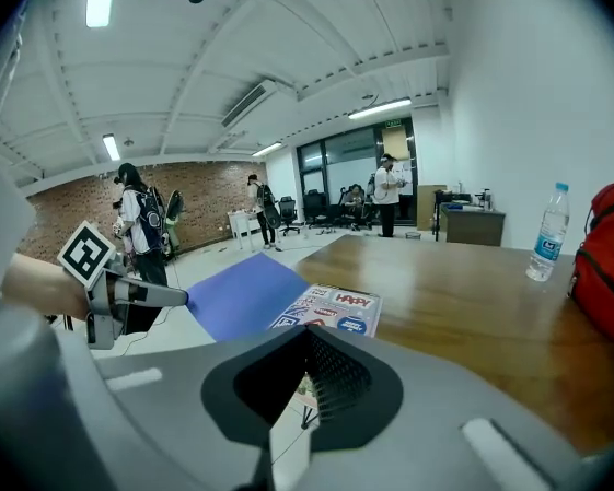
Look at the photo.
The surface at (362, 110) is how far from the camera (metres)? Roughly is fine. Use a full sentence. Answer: From the viewpoint of this photo, the surface at (362, 110) is 2.5 meters away.
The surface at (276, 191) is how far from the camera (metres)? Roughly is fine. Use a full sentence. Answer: From the viewpoint of this photo, the surface at (276, 191) is 5.4 meters away.
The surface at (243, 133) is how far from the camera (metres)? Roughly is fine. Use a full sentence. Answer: From the viewpoint of this photo, the surface at (243, 133) is 3.3 meters away.
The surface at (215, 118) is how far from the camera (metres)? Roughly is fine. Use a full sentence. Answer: From the viewpoint of this photo, the surface at (215, 118) is 2.7 meters away.
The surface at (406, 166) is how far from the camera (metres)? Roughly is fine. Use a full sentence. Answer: From the viewpoint of this photo, the surface at (406, 166) is 3.2 meters away.
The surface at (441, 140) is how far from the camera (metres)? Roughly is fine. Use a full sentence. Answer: From the viewpoint of this photo, the surface at (441, 140) is 2.4 meters away.
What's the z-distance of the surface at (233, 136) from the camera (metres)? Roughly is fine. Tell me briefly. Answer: The camera depth at the surface at (233, 136) is 3.4 meters.
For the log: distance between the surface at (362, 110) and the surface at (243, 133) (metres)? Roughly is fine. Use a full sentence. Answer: Measured point to point, the surface at (362, 110) and the surface at (243, 133) are 2.7 meters apart.
